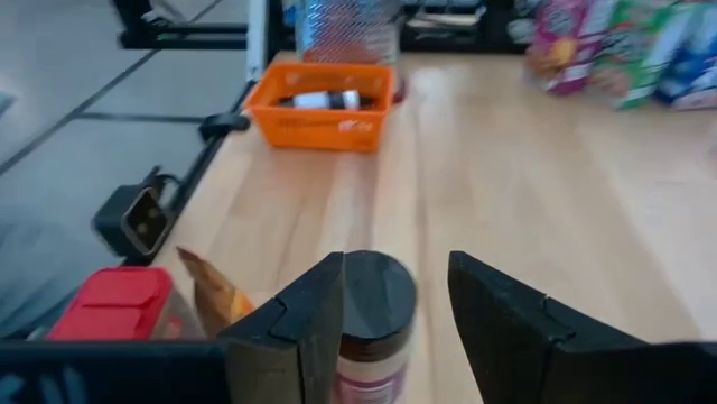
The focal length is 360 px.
Q: With the camera turning rightward, would whatever is at the centre of the current view leave the shot later or earlier than the red box at (112, 301)?
A: Later
Q: Should a person facing the camera turn right to look at the red box at (112, 301)?
A: Yes
